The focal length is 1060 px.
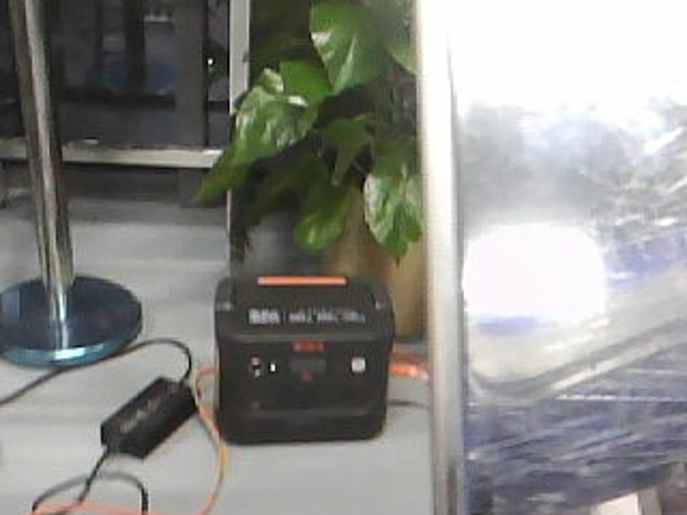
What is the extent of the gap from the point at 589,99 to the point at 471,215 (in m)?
0.023

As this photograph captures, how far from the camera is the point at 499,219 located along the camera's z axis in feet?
0.428

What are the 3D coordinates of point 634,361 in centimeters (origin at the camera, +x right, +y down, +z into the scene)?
(3.9, 1.4, 14.0)

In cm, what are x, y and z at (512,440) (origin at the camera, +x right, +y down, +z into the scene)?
(2.0, 2.2, 12.7)

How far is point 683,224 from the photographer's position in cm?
14.0

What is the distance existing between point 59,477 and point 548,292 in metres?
1.788

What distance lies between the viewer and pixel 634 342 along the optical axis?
14.0 cm

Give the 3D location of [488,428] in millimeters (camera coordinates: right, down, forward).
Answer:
(17, 21, 126)

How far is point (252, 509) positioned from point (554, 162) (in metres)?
1.740

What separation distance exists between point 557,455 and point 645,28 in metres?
0.057

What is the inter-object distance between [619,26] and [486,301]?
0.136 feet

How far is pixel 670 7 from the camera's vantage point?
5.51 inches

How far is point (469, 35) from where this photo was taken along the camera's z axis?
0.443 ft

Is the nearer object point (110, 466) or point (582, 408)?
point (582, 408)

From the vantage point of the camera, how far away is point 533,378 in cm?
12.9

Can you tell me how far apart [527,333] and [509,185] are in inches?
0.75

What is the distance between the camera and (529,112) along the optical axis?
13.5 cm

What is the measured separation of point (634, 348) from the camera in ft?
0.459

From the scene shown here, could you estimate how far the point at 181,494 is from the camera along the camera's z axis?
1813 mm
